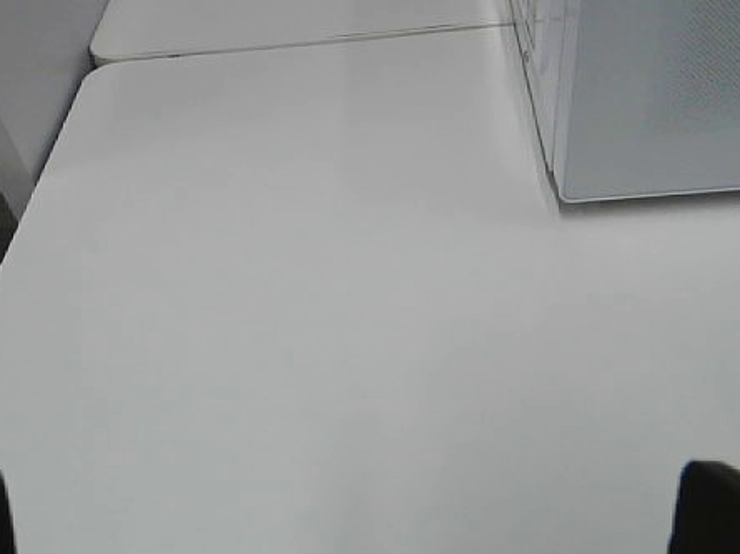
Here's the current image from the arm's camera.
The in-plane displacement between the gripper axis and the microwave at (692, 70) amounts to 189 mm right and 36 mm up.
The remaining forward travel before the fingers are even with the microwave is 350 mm.
